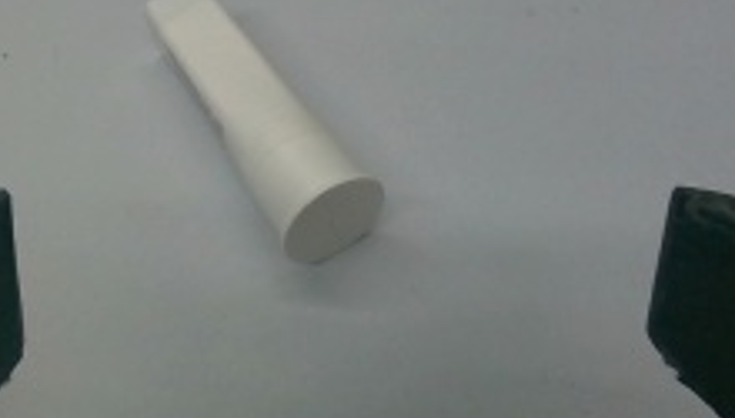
**At what distance from the camera does the white tube @ (262, 118) appear?**
The white tube @ (262, 118) sits 17.0 cm from the camera.

**What's the z-distance of the surface at (546, 148) from the camera?**
From where the picture was taken, the surface at (546, 148) is about 19.0 cm away.

**What's the z-distance of the surface at (162, 21) from the camera?**
Along the camera's viewing axis, the surface at (162, 21) is 19.3 cm out.

**Of the two, the surface at (726, 245) and the surface at (292, 289), which is closest to the camera?**
Of the surface at (292, 289) and the surface at (726, 245), the one nearer the lens is the surface at (726, 245).

**Could you check which is nearer to the camera, the surface at (402, 71) or the surface at (456, 285)?**
Looking at the surface at (402, 71) and the surface at (456, 285), the camera sits closer to the surface at (456, 285).

**Find the depth of the surface at (699, 165).**
The camera sees the surface at (699, 165) at a depth of 18.7 cm.

**What distance separates the white tube @ (262, 118) from the surface at (402, 71)?**
Measured in 3D, the distance from the white tube @ (262, 118) to the surface at (402, 71) is 5.2 cm.

**Judging from the image, how far is the surface at (456, 285) from the surface at (162, 21)?**
The real-world distance between the surface at (456, 285) and the surface at (162, 21) is approximately 10.5 cm.

